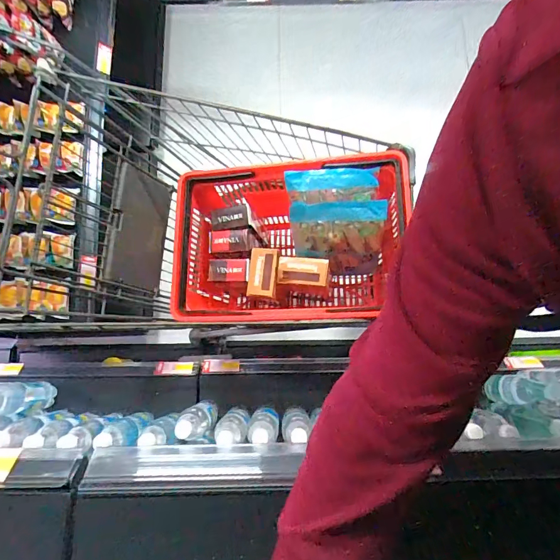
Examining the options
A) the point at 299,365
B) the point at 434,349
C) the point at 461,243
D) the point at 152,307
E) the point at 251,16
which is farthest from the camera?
the point at 251,16

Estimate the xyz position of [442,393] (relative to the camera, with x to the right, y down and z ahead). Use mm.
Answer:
(106, 74, 250)

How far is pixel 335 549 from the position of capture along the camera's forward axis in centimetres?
29.0

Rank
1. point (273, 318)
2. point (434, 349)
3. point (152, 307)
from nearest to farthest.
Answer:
point (434, 349), point (273, 318), point (152, 307)

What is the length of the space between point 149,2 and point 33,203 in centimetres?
79.5

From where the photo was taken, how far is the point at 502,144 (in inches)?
7.28

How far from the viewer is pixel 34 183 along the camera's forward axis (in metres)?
1.054

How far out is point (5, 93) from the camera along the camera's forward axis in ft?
3.465

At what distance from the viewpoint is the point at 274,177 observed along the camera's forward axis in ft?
2.668

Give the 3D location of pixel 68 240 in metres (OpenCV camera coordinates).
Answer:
(-0.584, -0.108, 1.053)

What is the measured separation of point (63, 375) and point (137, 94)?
709 mm

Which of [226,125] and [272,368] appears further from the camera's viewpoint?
[272,368]

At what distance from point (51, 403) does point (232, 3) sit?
130.1cm

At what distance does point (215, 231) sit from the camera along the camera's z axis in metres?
0.853

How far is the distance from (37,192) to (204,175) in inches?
21.11

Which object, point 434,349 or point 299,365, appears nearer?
point 434,349

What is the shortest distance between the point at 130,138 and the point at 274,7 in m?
0.833

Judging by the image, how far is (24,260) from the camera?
3.334 feet

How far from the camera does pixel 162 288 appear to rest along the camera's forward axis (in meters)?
0.942

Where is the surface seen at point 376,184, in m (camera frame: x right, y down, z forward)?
(0.191, -0.189, 0.757)

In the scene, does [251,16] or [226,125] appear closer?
[226,125]

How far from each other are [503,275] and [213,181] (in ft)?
2.351

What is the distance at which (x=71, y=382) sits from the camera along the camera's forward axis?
975mm
